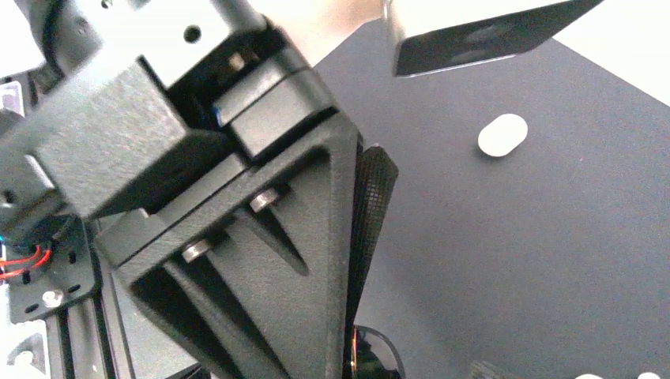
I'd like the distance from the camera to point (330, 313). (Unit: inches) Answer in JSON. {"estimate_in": 3.2}
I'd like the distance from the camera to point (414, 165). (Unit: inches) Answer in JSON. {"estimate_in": 15.8}
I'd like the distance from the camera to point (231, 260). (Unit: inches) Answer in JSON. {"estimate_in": 3.2}
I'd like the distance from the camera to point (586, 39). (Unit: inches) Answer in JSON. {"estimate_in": 21.2}
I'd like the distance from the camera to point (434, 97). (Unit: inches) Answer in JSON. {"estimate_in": 18.5}
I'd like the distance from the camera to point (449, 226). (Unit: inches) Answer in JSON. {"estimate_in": 14.0}
